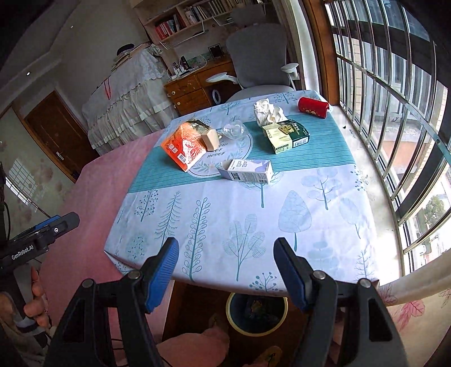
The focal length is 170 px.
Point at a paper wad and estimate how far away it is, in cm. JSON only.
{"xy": [266, 112], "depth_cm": 40.4}
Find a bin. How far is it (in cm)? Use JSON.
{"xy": [257, 313], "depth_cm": 66.3}
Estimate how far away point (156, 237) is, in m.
0.361
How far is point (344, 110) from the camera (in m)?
0.862
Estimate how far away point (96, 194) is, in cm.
96.3
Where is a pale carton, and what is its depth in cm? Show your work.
Pixel: (248, 170)
Edges: (218, 170), (273, 172)
Size in the image = sqrt((273 - 218)**2 + (172 - 170)**2) = 55 px
True size ~ 11.7 cm
Depth = focal length * true size / size in the image = 170 * 11.7 / 55 = 36.2 cm
